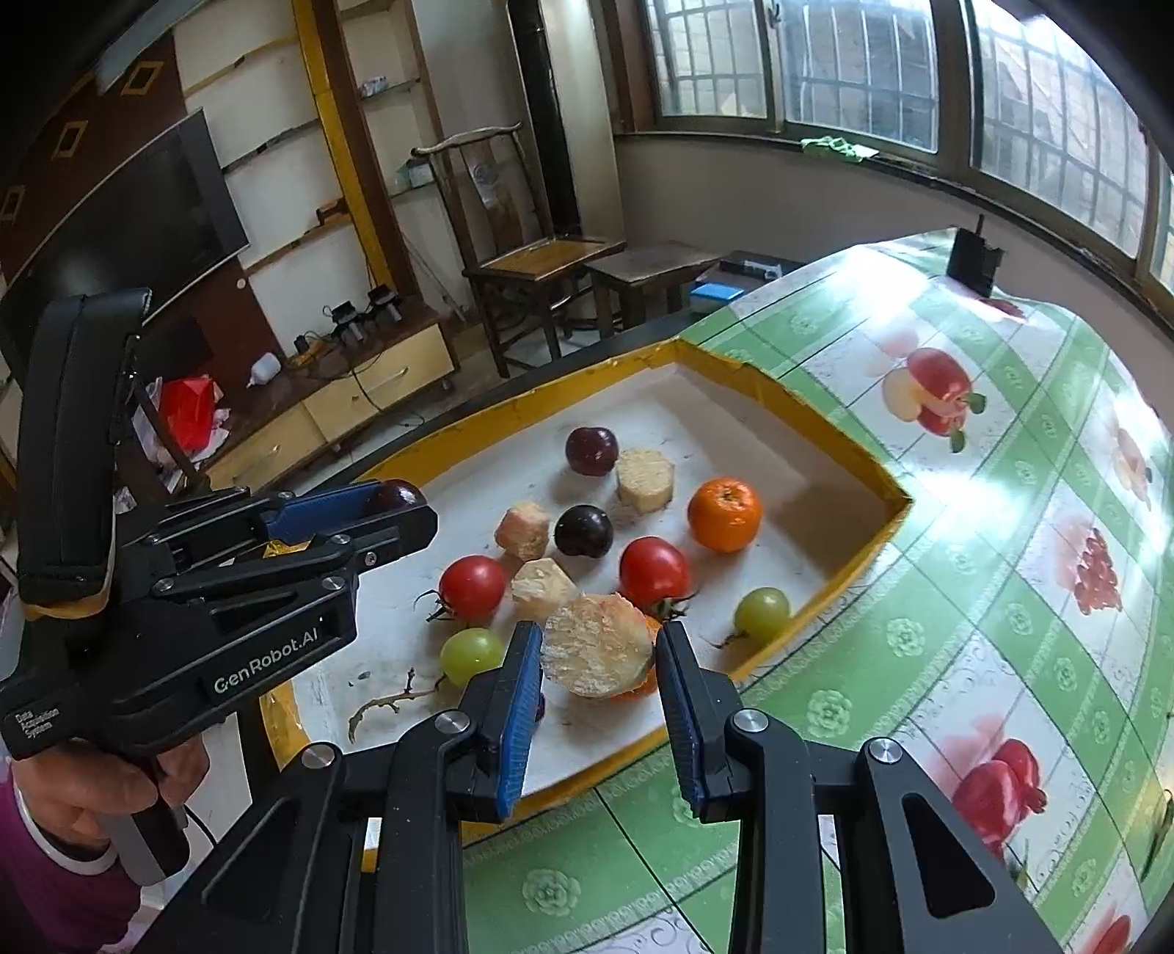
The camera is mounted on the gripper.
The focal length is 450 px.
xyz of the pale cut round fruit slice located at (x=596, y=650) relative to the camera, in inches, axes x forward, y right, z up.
(4.5, 0.1, -1.3)
